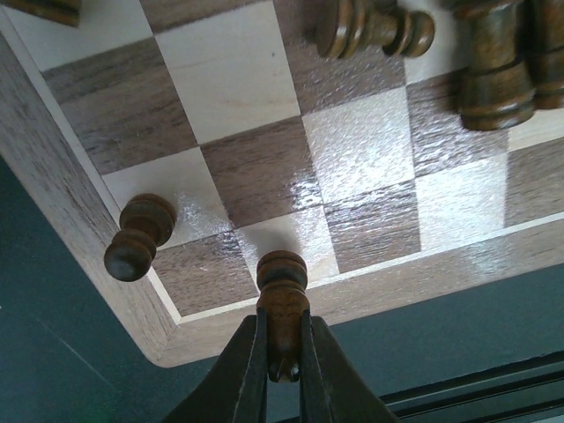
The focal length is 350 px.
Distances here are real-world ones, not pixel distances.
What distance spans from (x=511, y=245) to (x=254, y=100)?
108 mm

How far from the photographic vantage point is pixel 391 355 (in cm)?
18.7

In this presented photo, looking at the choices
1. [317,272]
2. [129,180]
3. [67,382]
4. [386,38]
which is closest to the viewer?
[386,38]

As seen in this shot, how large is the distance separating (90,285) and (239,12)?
0.412 ft

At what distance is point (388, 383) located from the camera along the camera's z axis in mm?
198

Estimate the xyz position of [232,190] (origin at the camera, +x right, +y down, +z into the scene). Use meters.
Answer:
(-0.016, -0.007, 0.107)

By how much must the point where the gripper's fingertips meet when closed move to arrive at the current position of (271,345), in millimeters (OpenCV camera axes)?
(-4, 0, -10)

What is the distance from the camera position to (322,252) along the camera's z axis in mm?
121

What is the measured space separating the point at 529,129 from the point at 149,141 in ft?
0.377

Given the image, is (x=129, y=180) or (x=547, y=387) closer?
(x=129, y=180)

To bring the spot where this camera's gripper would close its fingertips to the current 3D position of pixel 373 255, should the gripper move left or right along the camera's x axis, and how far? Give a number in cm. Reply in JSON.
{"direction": "right", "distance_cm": 3.2}

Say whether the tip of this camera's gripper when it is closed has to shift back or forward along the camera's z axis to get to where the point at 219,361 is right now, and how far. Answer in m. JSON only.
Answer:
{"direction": "back", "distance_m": 0.030}

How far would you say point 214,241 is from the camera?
11.5 cm

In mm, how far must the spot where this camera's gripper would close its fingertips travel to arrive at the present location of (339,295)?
42

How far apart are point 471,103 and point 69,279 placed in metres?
0.161

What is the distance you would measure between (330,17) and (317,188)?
0.048 m

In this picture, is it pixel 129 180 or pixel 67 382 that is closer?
pixel 129 180

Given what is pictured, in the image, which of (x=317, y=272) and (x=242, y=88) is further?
(x=317, y=272)

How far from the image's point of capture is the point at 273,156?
103 millimetres

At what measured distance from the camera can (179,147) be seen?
9.9 centimetres

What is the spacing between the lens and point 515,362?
20.1cm

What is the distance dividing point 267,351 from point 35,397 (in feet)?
0.548

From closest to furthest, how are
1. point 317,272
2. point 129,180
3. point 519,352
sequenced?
1. point 129,180
2. point 317,272
3. point 519,352

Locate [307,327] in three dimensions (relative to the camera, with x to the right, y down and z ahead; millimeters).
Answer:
(5, 26, 81)

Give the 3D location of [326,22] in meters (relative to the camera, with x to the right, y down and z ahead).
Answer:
(0.010, -0.044, 0.080)

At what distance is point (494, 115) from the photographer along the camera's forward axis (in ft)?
0.286

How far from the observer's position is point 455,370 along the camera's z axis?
0.651 feet
